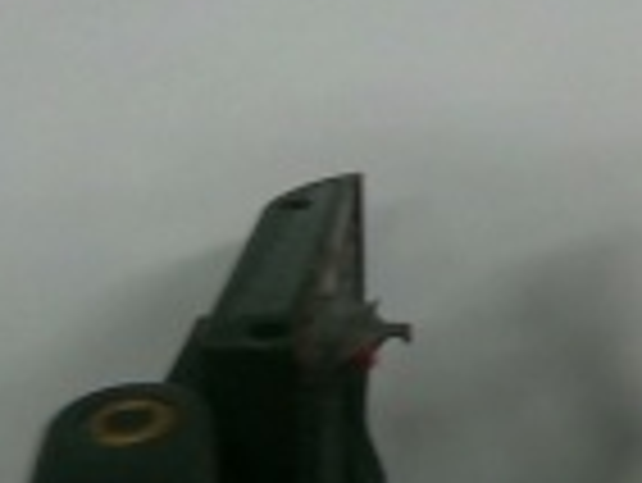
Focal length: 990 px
[request] how about the spot at pixel (275, 471), is it farther than 0.1 metres from the camera
[reply] no
[request] Roughly how far is the spot at pixel (375, 125) from the spot at pixel (275, 471) in the actual scene, in m?
[reply] 0.067 metres
[request] Estimate the real-world distance between the spot at pixel (6, 143) and the spot at pixel (585, 398). Measure in m.
[reply] 0.080 metres
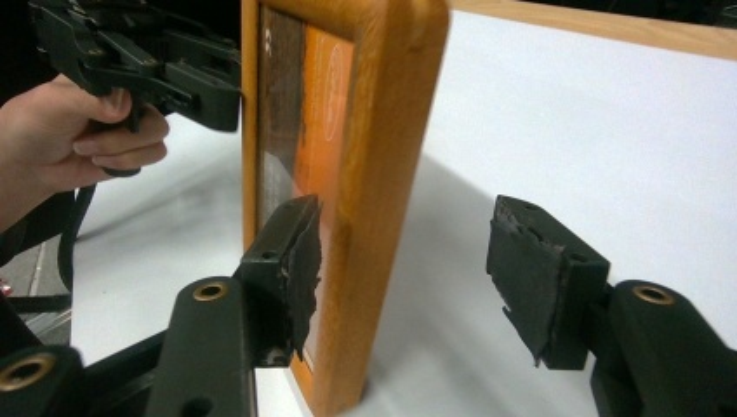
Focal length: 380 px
[request] how about the spot at pixel (277, 66), is it farther than 0.34 metres from the camera
[reply] no
[request] Roughly how far is the spot at pixel (47, 167) from the spot at pixel (66, 275) in the actual scene, in m?
[reply] 0.116 metres
[request] Estimate the real-world distance between the spot at pixel (621, 297) and the spot at pixel (358, 124). Measure in m.
[reply] 0.067 metres
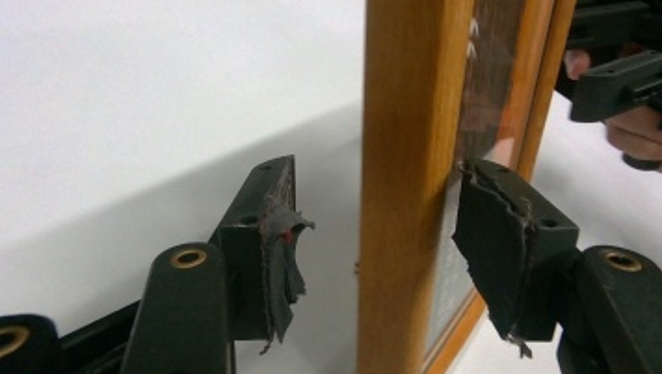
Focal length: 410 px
[request] how about the spot at pixel (318, 95), is it farther than 0.2 metres from the camera
[reply] yes
[request] Roughly how far is the spot at pixel (125, 79) from the spot at pixel (209, 118) in the actual scene, in m?
[reply] 0.055 metres
[request] Estimate the real-world distance between the spot at pixel (281, 291) and the spot at pixel (318, 95). Measure in m.
[reply] 0.237 metres
